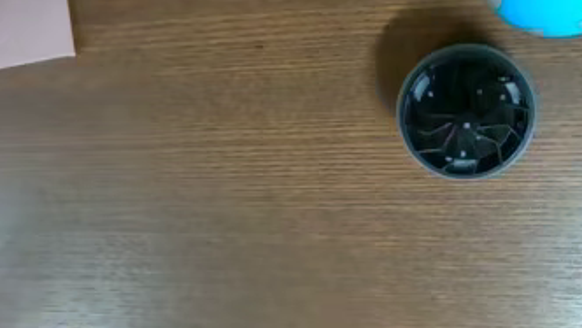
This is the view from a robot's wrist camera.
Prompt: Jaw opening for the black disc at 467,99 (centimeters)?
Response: about 5.0 centimeters

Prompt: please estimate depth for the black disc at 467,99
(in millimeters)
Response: about 210 millimeters

